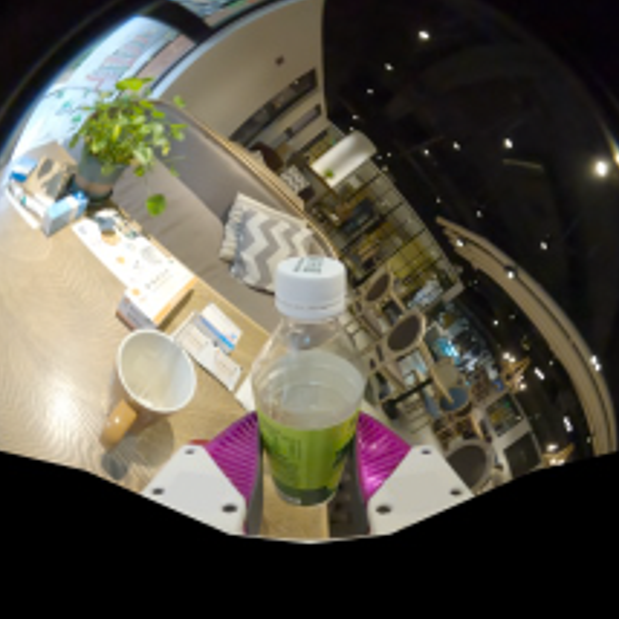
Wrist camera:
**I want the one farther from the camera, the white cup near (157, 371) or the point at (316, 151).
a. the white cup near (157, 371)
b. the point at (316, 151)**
b

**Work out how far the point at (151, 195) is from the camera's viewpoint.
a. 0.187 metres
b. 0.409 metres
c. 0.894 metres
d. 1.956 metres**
b

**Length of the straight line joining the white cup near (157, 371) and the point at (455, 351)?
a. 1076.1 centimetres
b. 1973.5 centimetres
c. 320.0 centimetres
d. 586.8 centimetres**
d

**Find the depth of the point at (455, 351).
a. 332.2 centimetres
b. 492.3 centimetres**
b

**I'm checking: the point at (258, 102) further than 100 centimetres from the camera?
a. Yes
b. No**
a

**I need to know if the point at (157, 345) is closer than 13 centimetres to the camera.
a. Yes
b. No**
b

